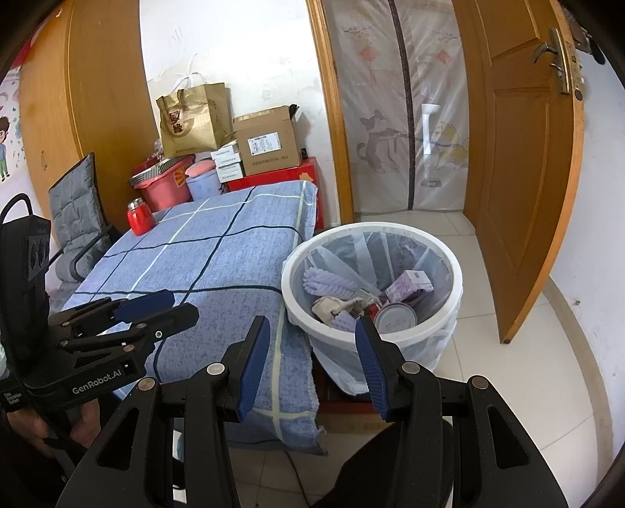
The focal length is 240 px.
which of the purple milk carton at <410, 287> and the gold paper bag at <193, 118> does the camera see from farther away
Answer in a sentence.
As for the purple milk carton at <410, 287> and the gold paper bag at <193, 118>, the farther away is the gold paper bag.
